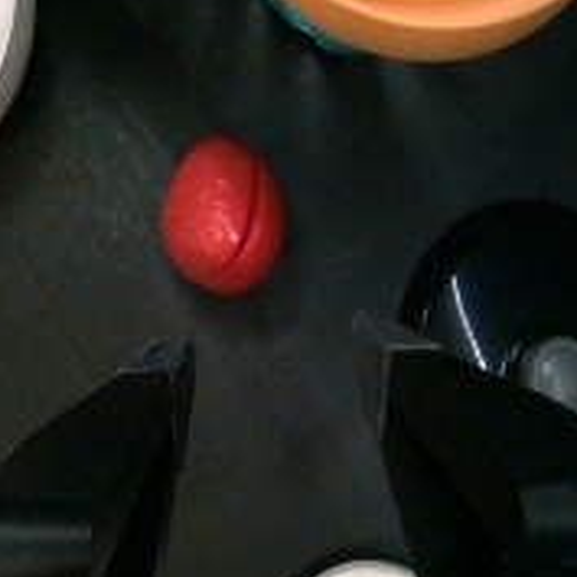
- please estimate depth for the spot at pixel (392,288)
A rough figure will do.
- 24 centimeters
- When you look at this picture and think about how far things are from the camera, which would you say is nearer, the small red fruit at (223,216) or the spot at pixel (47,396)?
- the small red fruit at (223,216)
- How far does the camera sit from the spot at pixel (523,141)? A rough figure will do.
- 24 centimeters
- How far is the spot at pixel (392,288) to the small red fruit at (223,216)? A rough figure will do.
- 9 centimeters
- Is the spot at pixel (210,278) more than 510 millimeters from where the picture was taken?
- no
